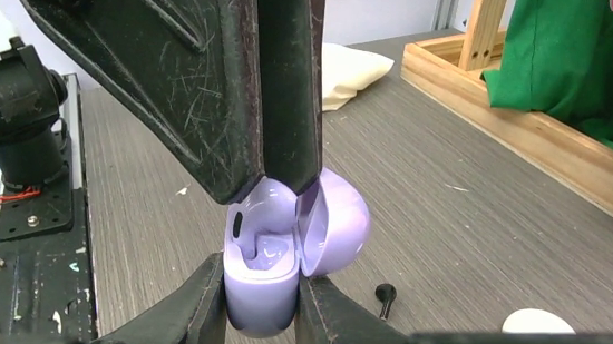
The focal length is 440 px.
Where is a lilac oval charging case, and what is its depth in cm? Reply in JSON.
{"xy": [284, 235], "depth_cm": 12.2}
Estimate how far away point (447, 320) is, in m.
0.339
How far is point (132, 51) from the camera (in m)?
0.113
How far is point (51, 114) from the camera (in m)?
0.434
